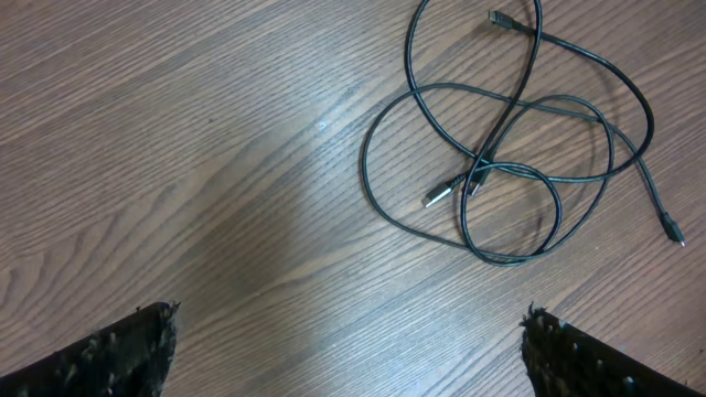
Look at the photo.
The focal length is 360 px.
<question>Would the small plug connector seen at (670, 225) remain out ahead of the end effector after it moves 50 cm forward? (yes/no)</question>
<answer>No</answer>
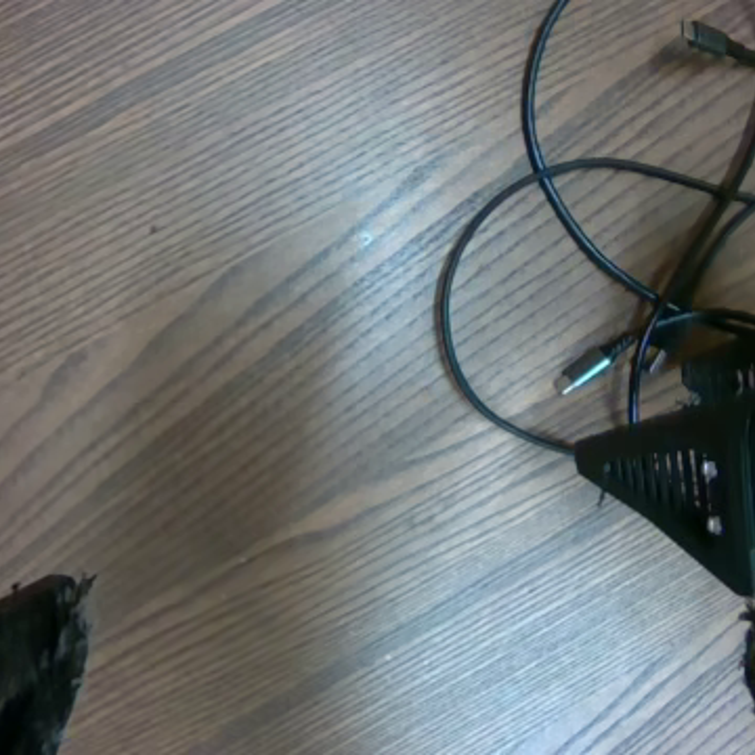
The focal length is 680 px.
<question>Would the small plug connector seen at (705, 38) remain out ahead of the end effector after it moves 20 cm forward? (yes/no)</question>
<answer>Yes</answer>
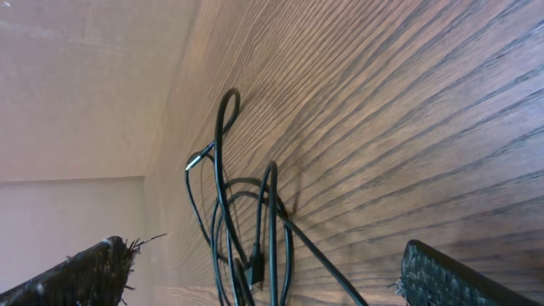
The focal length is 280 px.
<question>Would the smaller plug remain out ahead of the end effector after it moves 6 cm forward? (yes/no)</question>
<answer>Yes</answer>
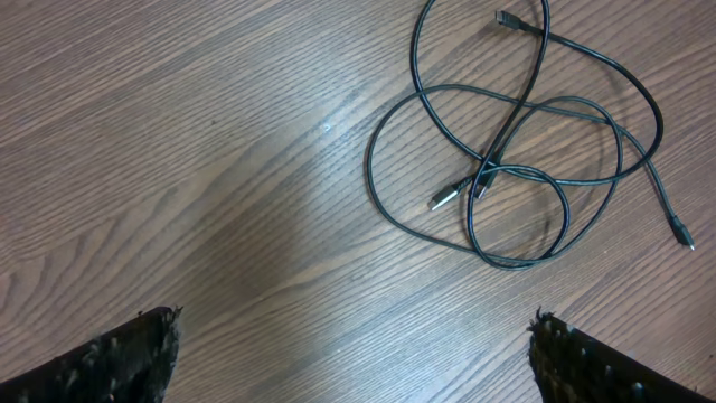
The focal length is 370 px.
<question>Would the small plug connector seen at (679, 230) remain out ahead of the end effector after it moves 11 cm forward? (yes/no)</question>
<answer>Yes</answer>
